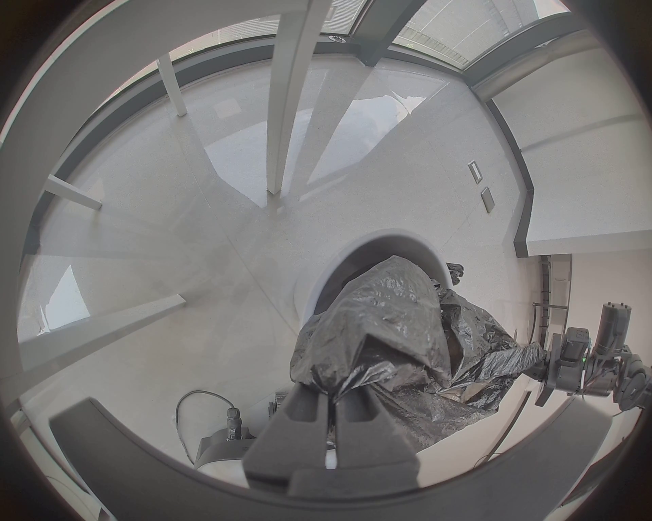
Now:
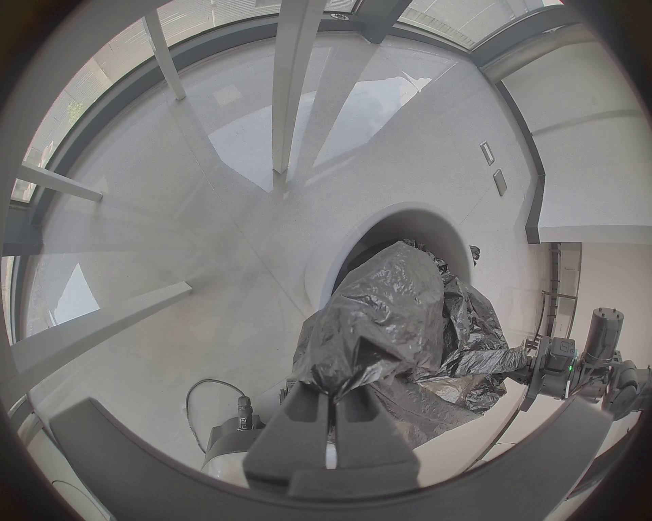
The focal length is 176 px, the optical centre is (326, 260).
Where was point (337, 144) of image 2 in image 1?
[329, 165]
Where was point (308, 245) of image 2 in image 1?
[299, 262]
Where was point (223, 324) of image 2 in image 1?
[214, 336]
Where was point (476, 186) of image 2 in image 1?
[464, 204]
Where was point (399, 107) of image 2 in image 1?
[391, 128]
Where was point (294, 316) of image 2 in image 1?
[284, 331]
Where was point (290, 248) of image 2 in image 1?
[281, 264]
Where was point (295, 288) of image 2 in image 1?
[286, 304]
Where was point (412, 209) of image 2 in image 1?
[394, 236]
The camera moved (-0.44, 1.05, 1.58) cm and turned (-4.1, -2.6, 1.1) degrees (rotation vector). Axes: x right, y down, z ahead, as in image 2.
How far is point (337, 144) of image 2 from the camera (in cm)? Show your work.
Match in image 1: (329, 165)
Lens distortion: too large to triangulate
Estimated depth ≈ 38.8 cm
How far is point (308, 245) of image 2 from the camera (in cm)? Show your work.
Match in image 1: (299, 262)
Lens distortion: small
With the camera's turn undone = (299, 262) rotated by (4.1, 2.6, -1.1) degrees = (307, 250)
Disparity in y = 250 − 245 = 5 px, too small to triangulate
Estimated depth ≈ 38.2 cm
